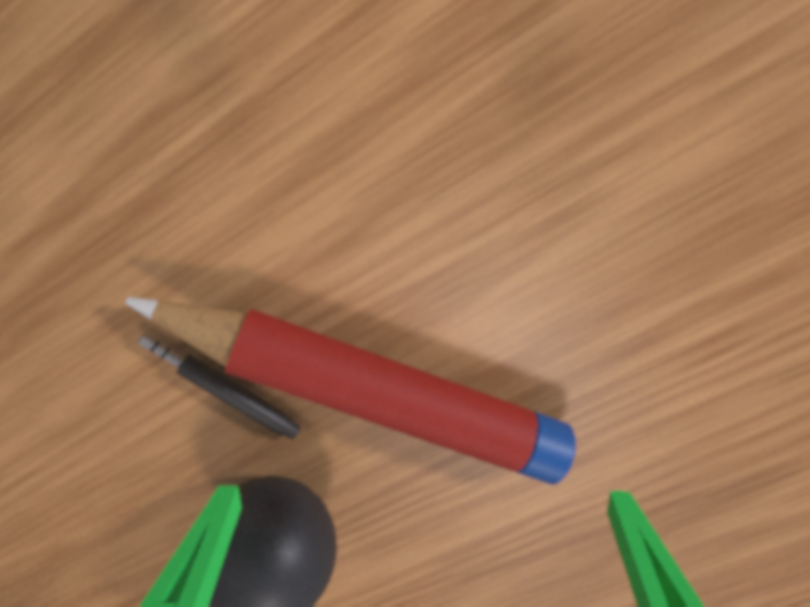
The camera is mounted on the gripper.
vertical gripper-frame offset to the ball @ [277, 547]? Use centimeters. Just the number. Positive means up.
-5.8

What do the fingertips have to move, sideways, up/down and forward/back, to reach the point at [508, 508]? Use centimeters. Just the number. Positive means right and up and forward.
(2.9, -7.7, 7.1)

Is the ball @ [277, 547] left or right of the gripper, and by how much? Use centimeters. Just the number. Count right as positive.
-4.0

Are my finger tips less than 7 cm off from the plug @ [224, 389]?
No.

